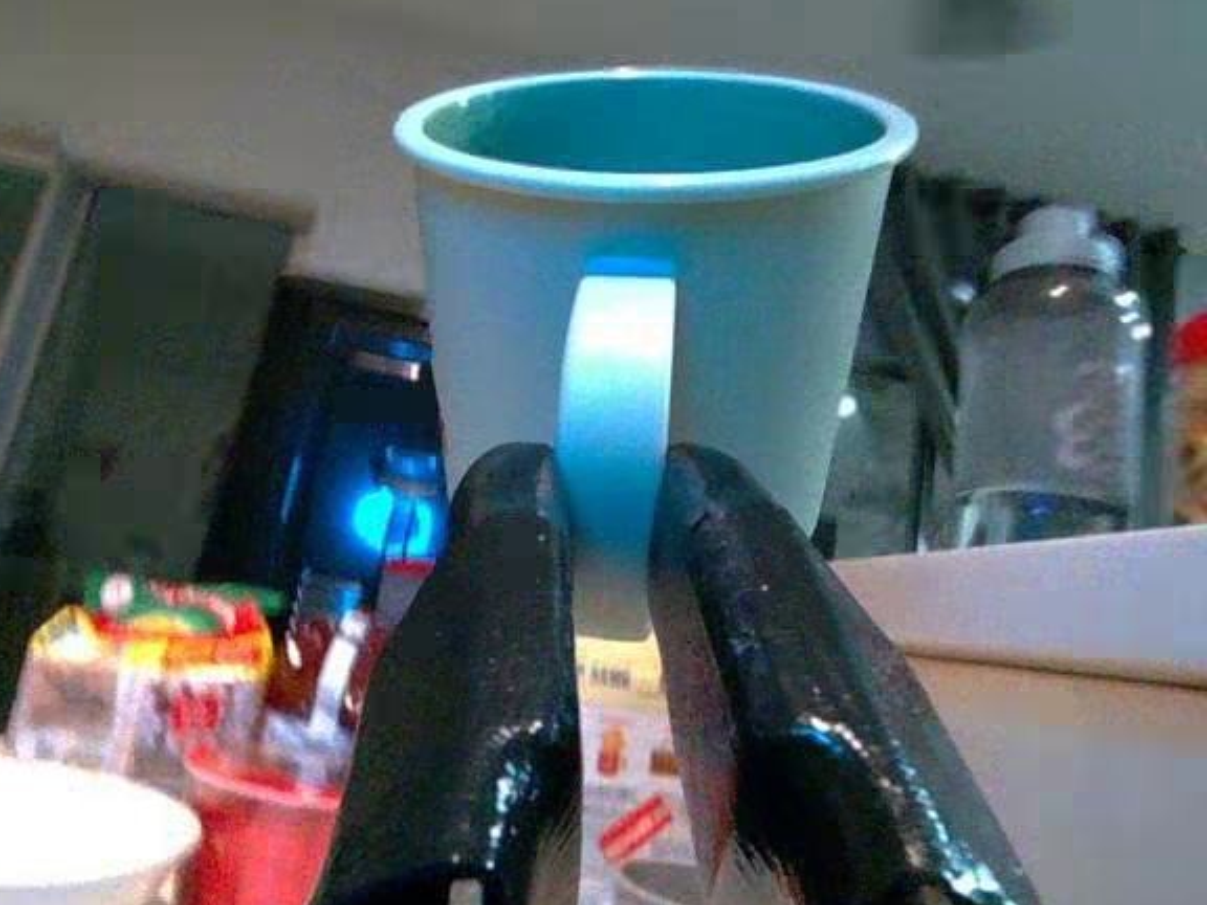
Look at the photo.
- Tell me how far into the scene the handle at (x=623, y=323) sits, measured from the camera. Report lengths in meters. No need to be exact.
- 0.10 meters
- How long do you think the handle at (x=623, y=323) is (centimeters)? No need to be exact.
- 4 centimeters
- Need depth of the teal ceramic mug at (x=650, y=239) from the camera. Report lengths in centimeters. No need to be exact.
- 11 centimeters
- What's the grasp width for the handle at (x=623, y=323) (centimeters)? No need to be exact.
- 1 centimeter
